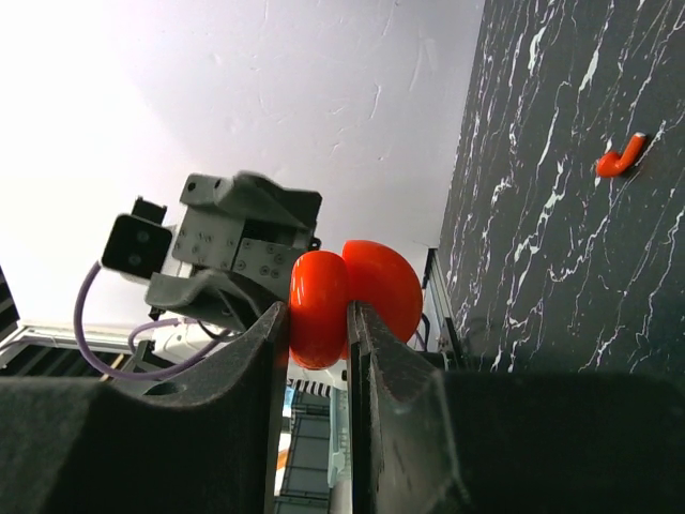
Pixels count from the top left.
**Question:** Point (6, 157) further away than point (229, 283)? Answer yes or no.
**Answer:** Yes.

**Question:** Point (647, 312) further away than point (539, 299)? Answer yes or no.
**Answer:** No.

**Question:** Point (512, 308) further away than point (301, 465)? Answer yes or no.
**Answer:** No.

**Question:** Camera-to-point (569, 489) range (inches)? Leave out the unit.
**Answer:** 1

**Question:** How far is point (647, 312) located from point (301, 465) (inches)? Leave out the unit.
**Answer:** 103

